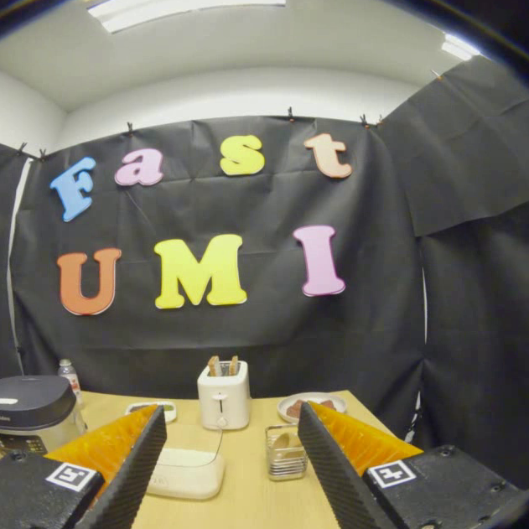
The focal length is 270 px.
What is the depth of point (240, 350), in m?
0.977
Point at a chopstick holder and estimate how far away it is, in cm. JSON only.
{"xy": [286, 453], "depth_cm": 38.9}
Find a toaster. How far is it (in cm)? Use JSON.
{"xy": [224, 396], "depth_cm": 63.4}
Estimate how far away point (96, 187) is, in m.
1.028
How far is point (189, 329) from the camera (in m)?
1.005
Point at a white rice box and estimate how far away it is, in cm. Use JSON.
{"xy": [188, 474], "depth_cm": 34.9}
